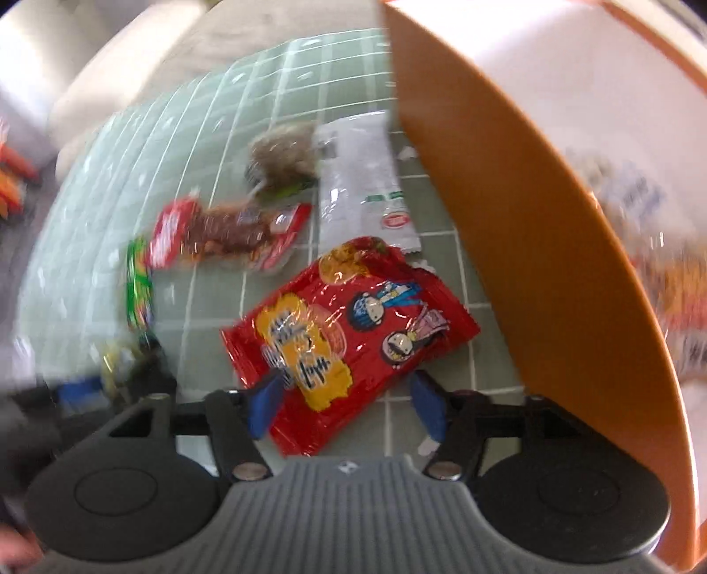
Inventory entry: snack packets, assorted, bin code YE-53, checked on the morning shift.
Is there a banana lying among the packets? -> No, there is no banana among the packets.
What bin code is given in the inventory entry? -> YE-53
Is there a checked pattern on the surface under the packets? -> Yes, there is.
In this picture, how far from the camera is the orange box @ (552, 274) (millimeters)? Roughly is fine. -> around 98 mm
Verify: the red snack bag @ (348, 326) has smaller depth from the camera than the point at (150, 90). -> yes
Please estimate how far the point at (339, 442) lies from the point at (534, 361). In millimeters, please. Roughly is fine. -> around 109 mm
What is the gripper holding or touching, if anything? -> The gripper's open fingers are around the near end of a red packet with cartoon figures, but it isn't clear that they are touching it.
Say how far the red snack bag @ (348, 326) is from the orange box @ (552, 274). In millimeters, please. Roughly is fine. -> around 88 mm
